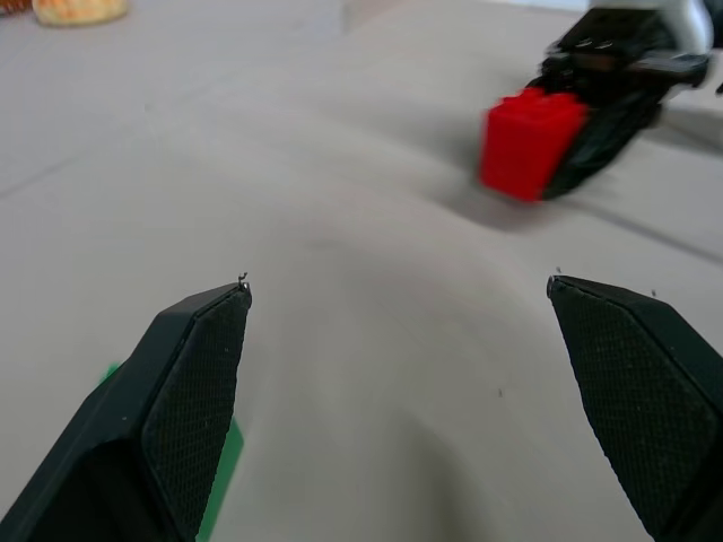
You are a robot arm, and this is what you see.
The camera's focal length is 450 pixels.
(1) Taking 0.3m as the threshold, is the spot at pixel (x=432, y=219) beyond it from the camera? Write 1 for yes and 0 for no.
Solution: 0
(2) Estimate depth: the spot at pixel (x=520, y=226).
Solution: About 0.230m.
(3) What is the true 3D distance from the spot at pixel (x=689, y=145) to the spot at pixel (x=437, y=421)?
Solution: About 0.260m.
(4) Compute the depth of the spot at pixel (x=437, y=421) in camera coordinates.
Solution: About 0.150m.
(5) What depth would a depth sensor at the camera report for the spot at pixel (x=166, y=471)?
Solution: About 0.061m.
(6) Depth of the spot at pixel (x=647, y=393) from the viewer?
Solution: About 0.068m.
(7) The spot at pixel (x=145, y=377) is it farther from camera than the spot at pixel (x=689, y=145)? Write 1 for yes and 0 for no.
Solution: 0
